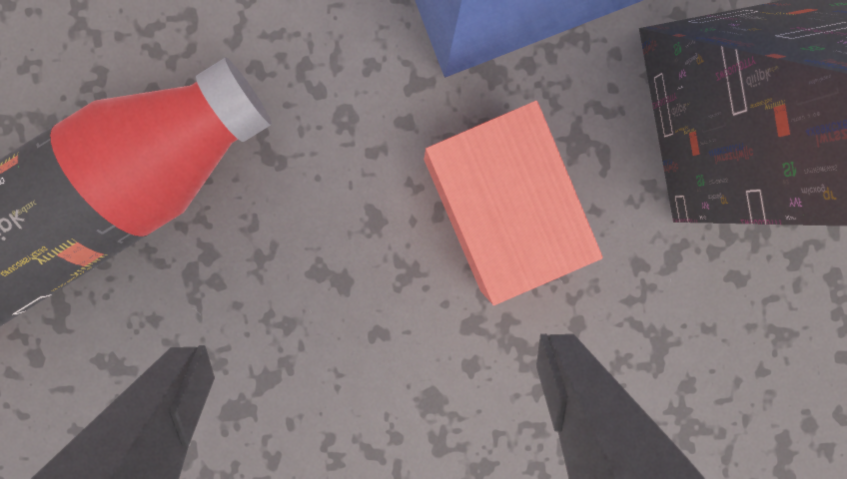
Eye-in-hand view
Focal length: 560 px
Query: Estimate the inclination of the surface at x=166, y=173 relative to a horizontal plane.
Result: 47°
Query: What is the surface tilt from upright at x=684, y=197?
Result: 0°
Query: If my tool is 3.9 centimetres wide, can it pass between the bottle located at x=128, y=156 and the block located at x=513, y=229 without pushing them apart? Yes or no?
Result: yes
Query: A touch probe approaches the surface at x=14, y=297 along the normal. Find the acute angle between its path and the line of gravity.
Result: 63°
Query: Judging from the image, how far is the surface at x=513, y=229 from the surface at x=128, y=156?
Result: 14.1 centimetres
